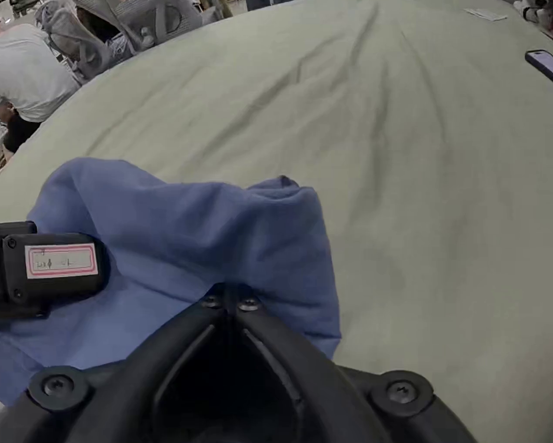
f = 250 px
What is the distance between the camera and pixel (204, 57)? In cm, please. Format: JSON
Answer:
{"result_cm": 41.4}
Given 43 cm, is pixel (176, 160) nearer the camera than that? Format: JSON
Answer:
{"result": true}
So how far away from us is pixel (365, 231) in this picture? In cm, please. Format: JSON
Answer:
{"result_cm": 13.7}
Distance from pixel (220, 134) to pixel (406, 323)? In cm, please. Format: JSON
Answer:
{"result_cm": 21.2}
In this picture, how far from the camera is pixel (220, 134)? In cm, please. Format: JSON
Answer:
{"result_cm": 22.3}
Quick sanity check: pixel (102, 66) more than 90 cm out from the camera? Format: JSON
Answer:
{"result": true}
